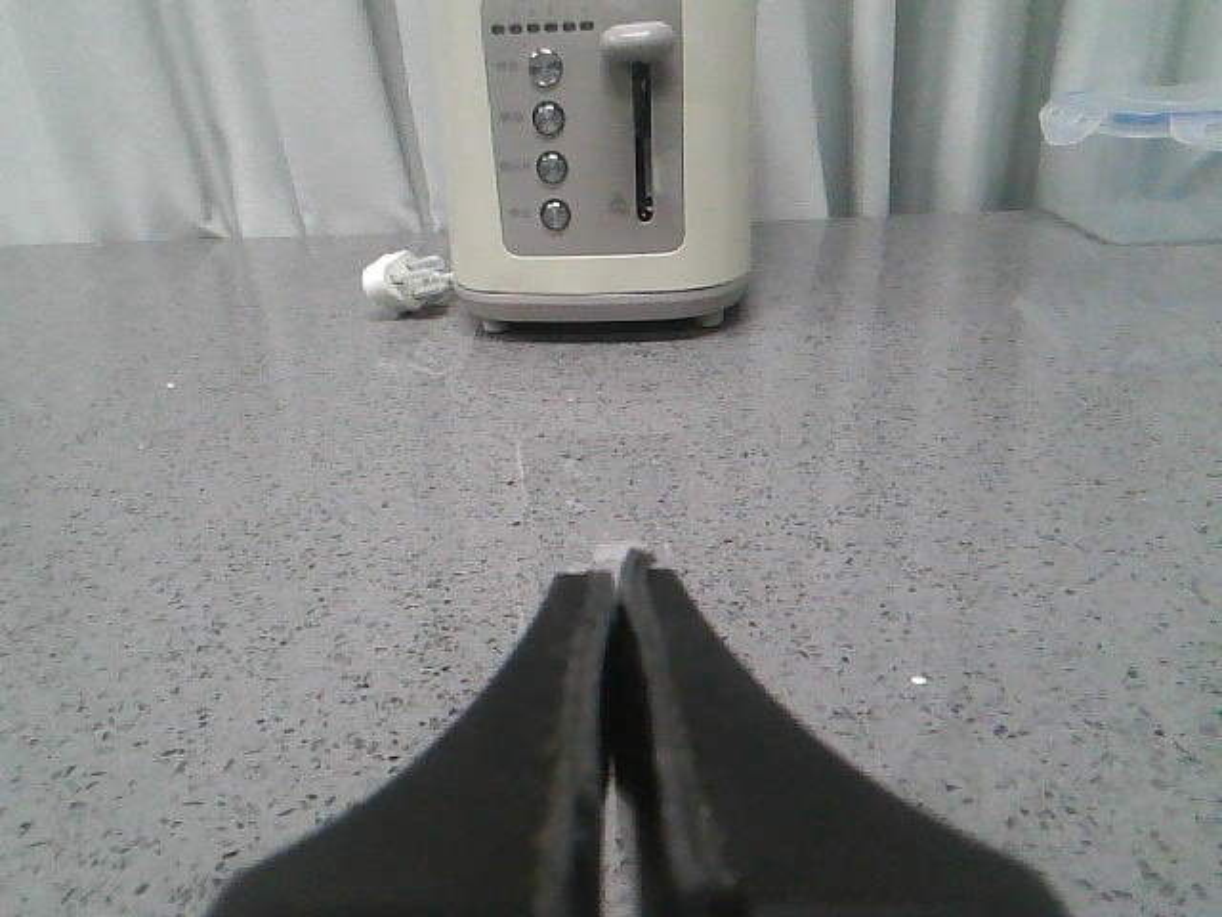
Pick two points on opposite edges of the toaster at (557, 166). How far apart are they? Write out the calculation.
Physical span ≈ 13.6 cm
Endpoints: (447, 166), (747, 166)
Apparent span = 747 - 447 = 300 px
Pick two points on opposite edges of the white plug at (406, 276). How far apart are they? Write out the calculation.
Physical span ≈ 3.3 cm
Endpoints: (406, 251), (406, 310)
Apparent span = 310 - 251 = 59 px
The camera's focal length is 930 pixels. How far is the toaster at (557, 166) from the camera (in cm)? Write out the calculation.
Depth = focal length × physical span / apparent span = 930 × 13.6 / 300 = 42.2 cm
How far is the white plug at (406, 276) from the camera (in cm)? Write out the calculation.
Depth = focal length × physical span / apparent span = 930 × 3.3 / 59 = 52.0 cm
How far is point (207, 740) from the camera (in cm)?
21.9
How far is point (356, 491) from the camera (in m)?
0.327
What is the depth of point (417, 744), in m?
0.215
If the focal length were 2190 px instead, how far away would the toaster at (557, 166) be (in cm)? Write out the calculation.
Depth = focal length × physical span / apparent span = 2190 × 13.6 / 300 = 99.3 cm
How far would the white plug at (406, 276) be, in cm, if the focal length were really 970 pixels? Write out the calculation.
Depth = focal length × physical span / apparent span = 970 × 3.3 / 59 = 54.3 cm
